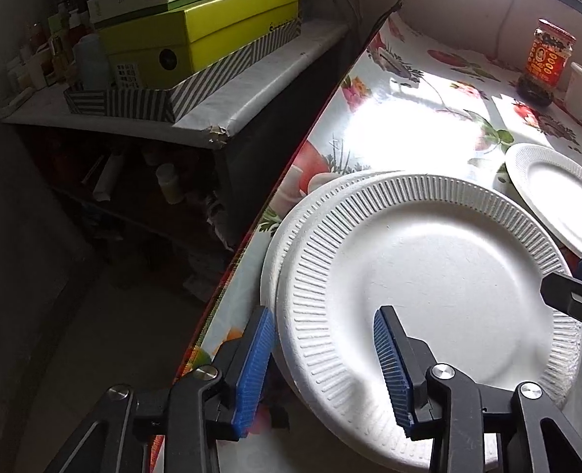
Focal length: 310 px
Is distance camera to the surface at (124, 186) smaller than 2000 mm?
yep
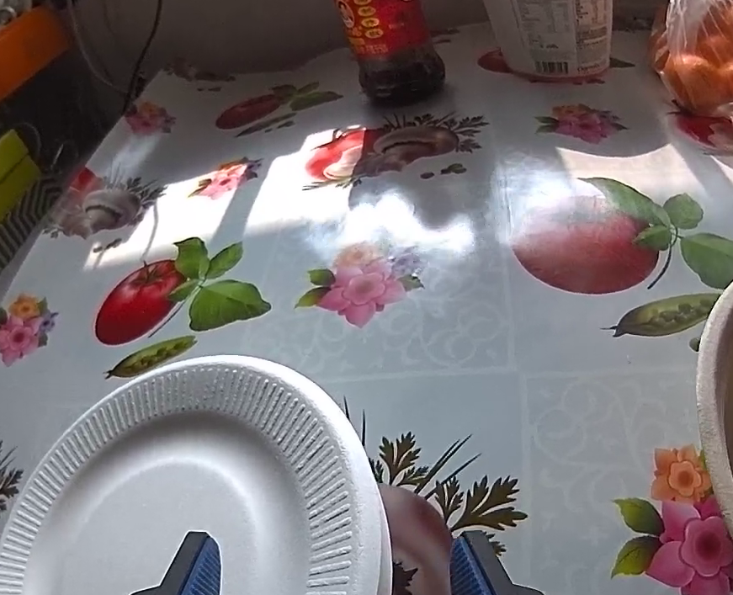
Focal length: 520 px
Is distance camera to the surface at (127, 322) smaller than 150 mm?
nope
